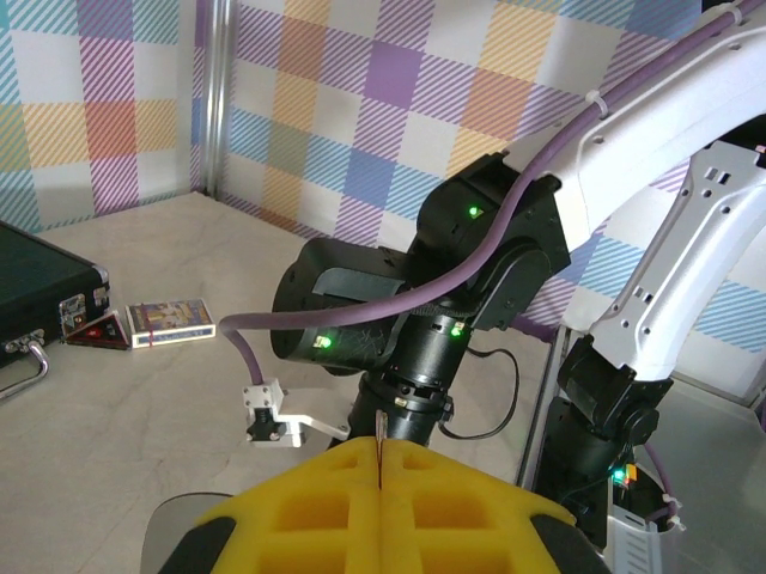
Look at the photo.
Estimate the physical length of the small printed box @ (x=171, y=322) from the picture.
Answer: 86 mm
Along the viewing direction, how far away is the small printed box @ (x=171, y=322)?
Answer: 530 mm
